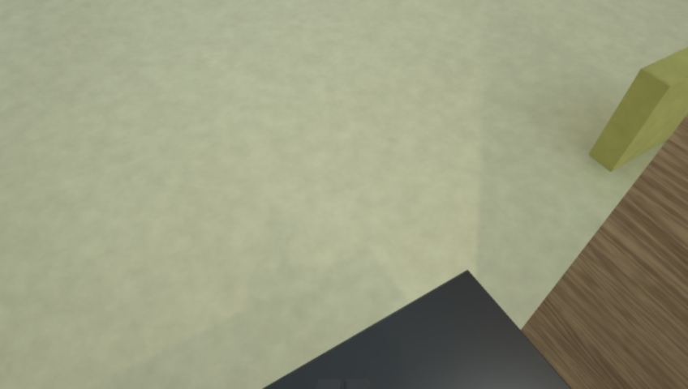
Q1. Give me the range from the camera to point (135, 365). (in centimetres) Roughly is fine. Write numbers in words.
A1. one hundred seventeen centimetres

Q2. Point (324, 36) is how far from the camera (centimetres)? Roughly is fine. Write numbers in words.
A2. two hundred twelve centimetres

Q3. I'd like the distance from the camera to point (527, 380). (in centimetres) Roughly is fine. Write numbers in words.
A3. thirty-four centimetres

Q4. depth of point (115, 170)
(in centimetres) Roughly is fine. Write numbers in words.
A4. one hundred fifty-eight centimetres

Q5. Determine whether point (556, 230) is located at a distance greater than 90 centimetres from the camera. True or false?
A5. true

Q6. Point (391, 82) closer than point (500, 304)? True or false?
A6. false

